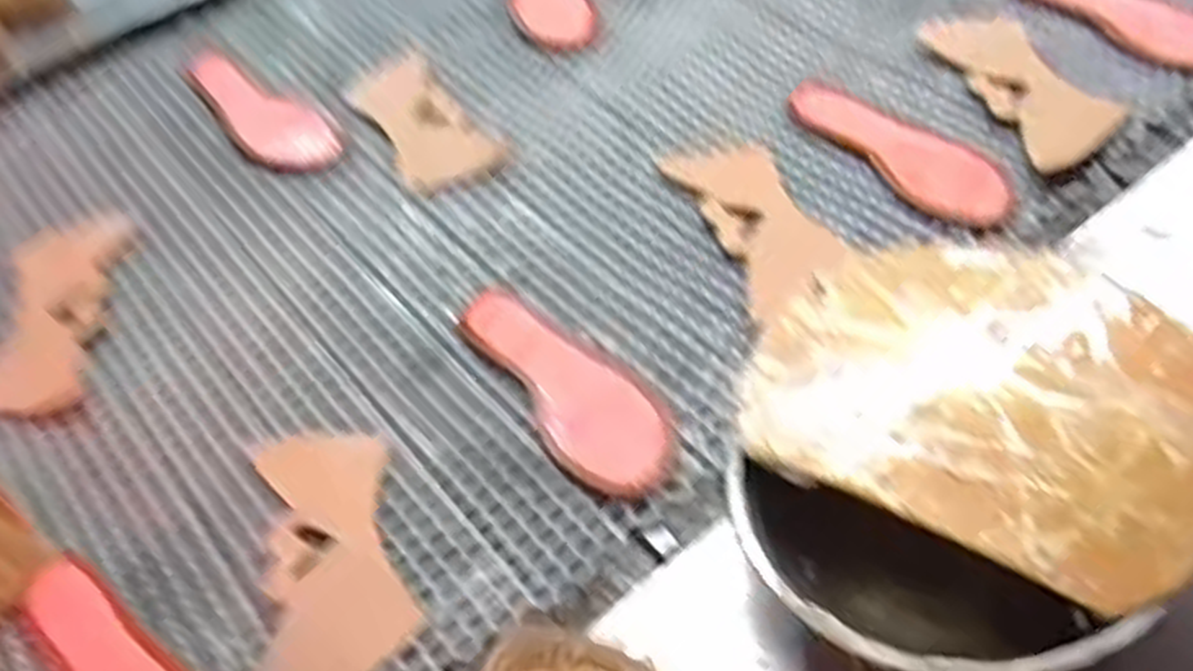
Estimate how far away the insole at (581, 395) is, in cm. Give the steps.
Edges: (462, 311), (666, 483)
Physical span ≈ 18.0 cm
Span in the image = sqrt((666 - 462)^2 + (483 - 311)^2) = 267 px
Focal length ≈ 980 px
Depth = focal length * physical span / span in the image = 980 * 18.0 / 267 = 66.1 cm
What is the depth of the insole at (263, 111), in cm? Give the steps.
Edges: (185, 70), (341, 158)
Physical span ≈ 16.4 cm
Span in the image = sqrt((341 - 185)^2 + (158 - 70)^2) = 179 px
Depth = focal length * physical span / span in the image = 980 * 16.4 / 179 = 89.8 cm
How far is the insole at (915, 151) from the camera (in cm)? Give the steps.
Edges: (788, 100), (1014, 213)
Physical span ≈ 20.2 cm
Span in the image = sqrt((1014 - 788)^2 + (213 - 100)^2) = 253 px
Depth = focal length * physical span / span in the image = 980 * 20.2 / 253 = 78.2 cm
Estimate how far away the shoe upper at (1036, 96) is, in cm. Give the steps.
Edges: (937, 20), (1074, 170)
Physical span ≈ 16.8 cm
Span in the image = sqrt((1074 - 937)^2 + (170 - 20)^2) = 203 px
Depth = focal length * physical span / span in the image = 980 * 16.8 / 203 = 81.1 cm
